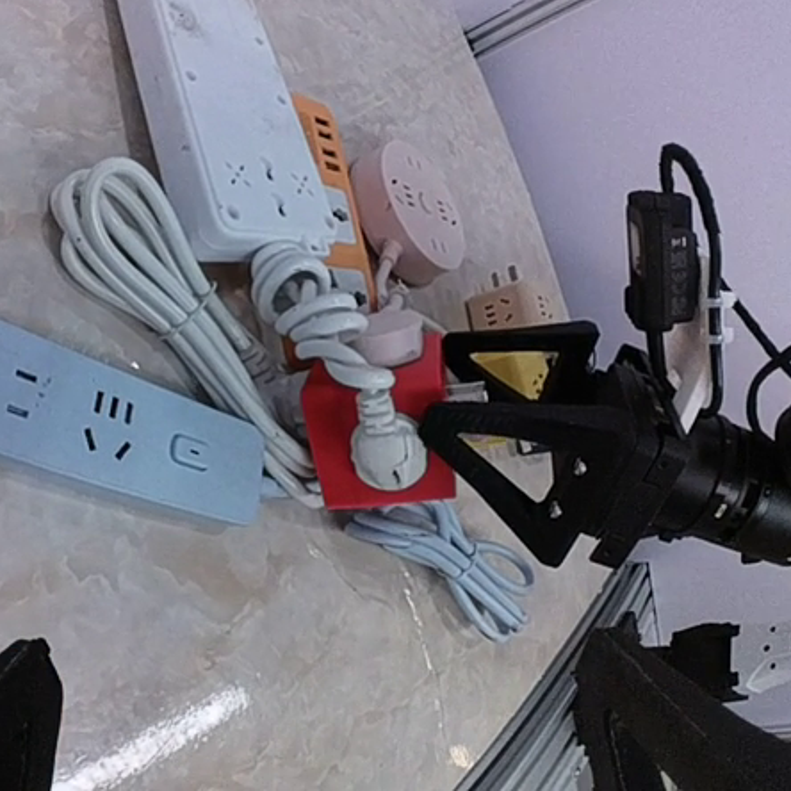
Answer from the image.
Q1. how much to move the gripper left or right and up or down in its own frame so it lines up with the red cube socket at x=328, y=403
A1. Right: 0.8 centimetres, down: 4.0 centimetres

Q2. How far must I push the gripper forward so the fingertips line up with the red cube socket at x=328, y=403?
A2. 16.1 centimetres

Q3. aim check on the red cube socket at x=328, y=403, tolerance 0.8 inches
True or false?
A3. False

